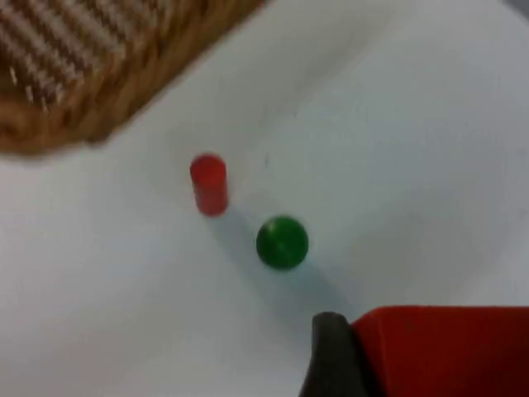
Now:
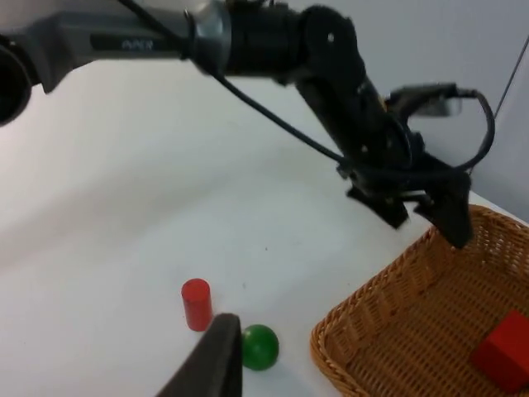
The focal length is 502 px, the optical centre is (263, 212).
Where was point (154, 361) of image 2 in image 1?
[157, 249]
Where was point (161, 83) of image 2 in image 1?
out of view
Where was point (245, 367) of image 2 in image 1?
[266, 265]
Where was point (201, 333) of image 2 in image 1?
[213, 218]
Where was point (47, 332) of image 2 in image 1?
[26, 206]
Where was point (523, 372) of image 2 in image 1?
out of view
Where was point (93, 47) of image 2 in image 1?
moved
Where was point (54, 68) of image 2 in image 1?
moved
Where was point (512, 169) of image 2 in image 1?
out of view
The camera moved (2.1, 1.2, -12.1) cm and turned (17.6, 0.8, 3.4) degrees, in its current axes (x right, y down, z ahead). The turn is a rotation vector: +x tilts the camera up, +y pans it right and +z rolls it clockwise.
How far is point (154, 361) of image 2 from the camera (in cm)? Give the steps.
Same point in image 1: (157, 249)
Lens distortion: small
Without the rotation = (157, 249) rotated by (-17.6, -0.8, -3.4) degrees = (149, 420)
Disparity in y = 420 - 361 = 59 px
Pixels from centre = 420 - 212 = 208 px
Depth = (focal length * move down - pixels from centre * move ahead) / disparity = (502 * 1.2 - 208 * (-12.1)) / 59 = (602.4 - (-2516.8)) / 59 = 3119.2 / 59 = 52.9 cm
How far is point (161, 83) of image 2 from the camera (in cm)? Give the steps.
Same point in image 1: out of view, so can't triangulate
Estimated depth ~ 86.8 cm
